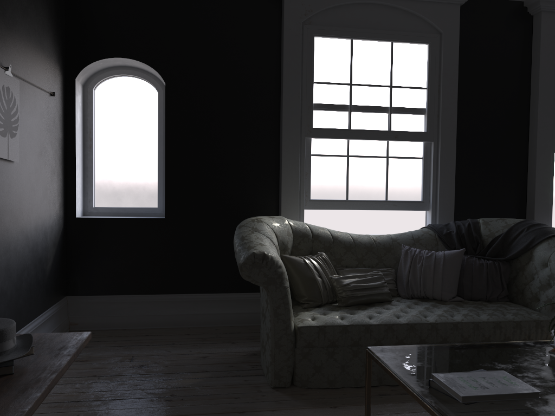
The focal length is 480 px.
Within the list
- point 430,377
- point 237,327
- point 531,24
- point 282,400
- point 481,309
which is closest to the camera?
point 430,377

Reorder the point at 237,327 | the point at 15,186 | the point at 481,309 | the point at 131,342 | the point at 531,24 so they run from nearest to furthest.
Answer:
the point at 15,186 < the point at 481,309 < the point at 131,342 < the point at 237,327 < the point at 531,24

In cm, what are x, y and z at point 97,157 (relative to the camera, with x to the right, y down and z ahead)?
(-184, -62, 491)

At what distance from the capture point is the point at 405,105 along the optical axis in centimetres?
497

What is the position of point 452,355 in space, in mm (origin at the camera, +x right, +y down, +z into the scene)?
(828, 649, 2268)

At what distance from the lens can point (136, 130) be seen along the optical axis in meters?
4.96

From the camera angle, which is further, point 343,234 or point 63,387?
point 343,234

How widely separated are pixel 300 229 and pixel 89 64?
8.34ft

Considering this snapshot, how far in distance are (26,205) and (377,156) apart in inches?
129

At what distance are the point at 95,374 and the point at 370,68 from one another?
3.77 metres

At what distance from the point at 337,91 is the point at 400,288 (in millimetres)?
2051

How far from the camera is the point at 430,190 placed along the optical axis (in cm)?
506

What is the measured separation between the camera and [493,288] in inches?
160

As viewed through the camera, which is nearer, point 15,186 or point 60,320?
point 15,186

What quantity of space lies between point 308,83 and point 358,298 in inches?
87.9

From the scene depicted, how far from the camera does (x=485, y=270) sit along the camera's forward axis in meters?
4.08

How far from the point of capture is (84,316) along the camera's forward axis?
4608mm

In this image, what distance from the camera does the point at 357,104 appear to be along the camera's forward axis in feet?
16.0

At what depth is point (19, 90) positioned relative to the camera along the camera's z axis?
134 inches

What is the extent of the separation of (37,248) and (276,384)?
2142 millimetres

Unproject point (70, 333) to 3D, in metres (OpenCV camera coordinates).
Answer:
(-0.87, 0.49, 2.02)

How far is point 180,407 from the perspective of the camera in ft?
9.68

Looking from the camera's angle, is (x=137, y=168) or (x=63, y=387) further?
(x=137, y=168)
